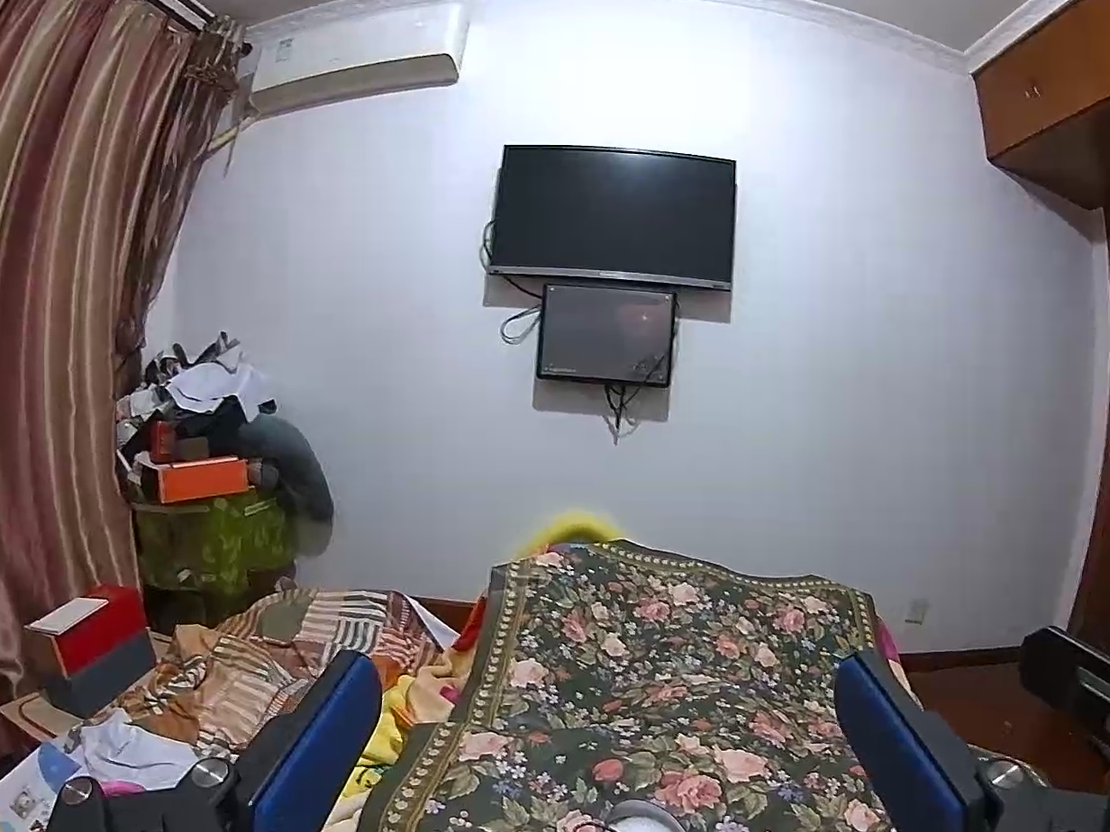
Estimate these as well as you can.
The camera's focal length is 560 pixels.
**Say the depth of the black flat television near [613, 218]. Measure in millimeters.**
1515 millimeters

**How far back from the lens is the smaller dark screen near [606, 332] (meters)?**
1.570 meters

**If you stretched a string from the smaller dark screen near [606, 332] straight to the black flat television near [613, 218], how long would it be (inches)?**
14.3 inches

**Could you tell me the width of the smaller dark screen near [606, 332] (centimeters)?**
38.7 centimeters

